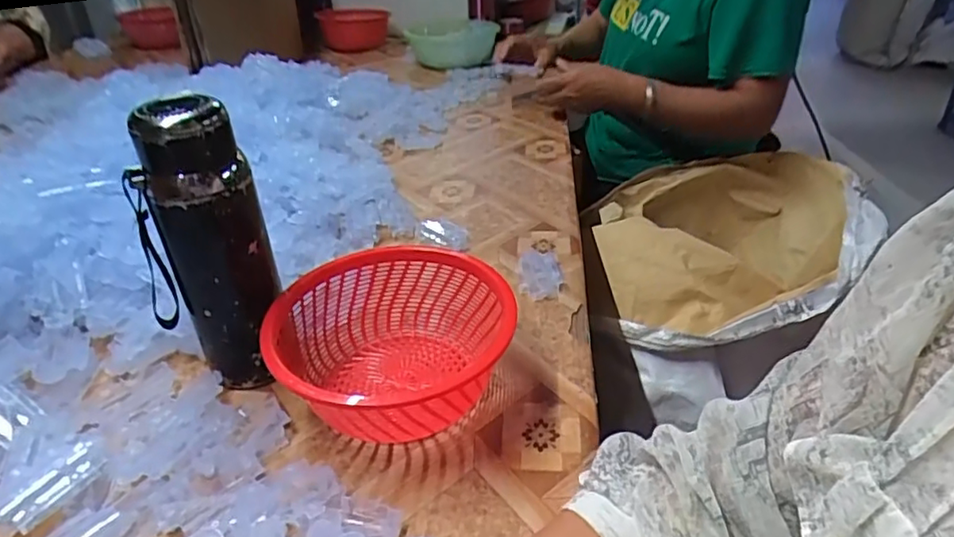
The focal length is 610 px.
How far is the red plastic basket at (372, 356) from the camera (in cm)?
47.4
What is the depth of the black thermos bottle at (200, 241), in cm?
46.1
